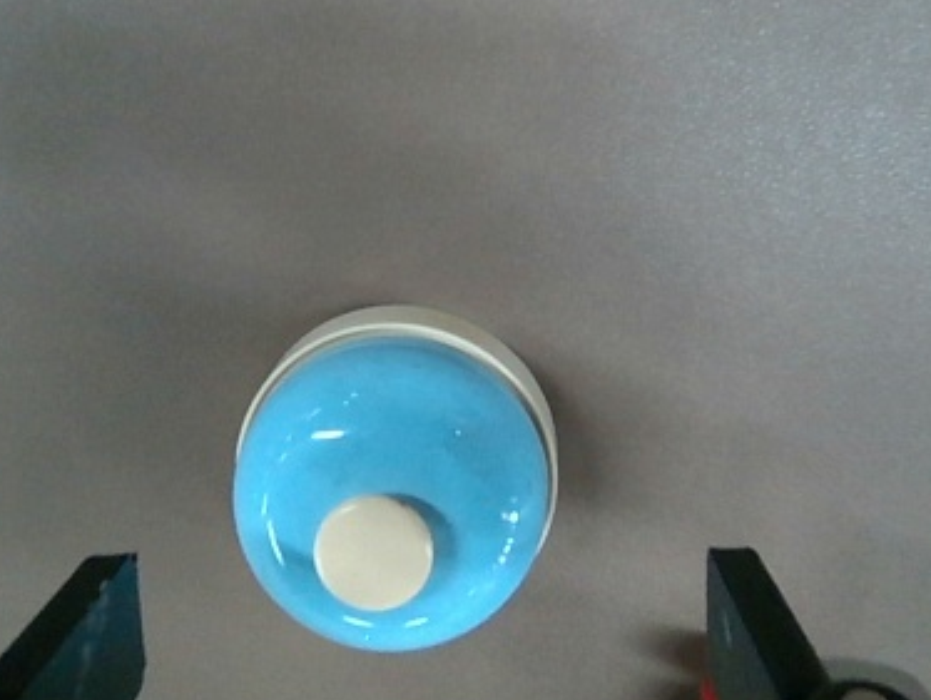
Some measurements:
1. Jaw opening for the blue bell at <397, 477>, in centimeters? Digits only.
5.6
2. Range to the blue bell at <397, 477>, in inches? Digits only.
6.2
